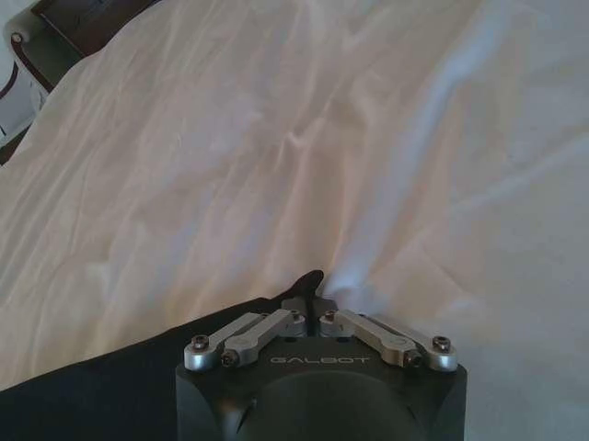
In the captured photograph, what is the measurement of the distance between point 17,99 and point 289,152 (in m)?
3.695

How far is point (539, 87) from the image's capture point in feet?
0.670

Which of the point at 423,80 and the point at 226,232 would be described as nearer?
the point at 423,80

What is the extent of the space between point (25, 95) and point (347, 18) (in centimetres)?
357.2

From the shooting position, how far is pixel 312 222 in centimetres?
25.7

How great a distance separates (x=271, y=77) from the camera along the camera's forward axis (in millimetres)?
425

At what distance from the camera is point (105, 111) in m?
0.689

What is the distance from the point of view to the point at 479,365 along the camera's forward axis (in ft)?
0.507

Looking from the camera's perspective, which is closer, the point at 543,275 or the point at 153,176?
the point at 543,275

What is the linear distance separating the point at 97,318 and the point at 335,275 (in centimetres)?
22.7

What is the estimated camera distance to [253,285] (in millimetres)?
251

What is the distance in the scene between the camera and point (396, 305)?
191 mm

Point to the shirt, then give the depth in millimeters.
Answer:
[111, 387], 243 millimeters

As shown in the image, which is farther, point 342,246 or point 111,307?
point 111,307

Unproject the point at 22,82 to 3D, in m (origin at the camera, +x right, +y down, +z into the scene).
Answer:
(-2.211, -1.171, 2.937)

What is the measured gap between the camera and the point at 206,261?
0.962ft

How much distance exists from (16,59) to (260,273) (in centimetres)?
296.2

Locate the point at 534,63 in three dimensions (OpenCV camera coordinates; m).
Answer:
(0.145, -0.096, 0.213)
